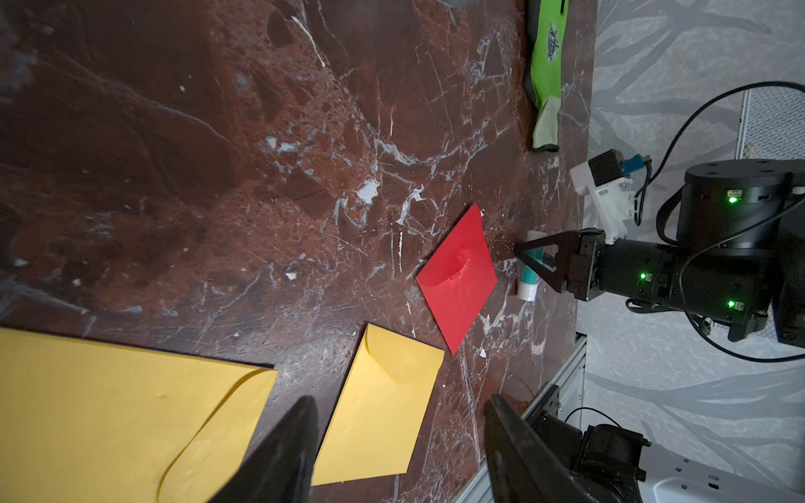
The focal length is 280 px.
**How far is the red envelope at pixel [457, 278] from where the picture was taken? [inches] Reply in plain English.**
11.3 inches.

**Is the robot's tool lined up with the red envelope at pixel [457, 278], allowing 1.6 inches of error? (Y/N)**
N

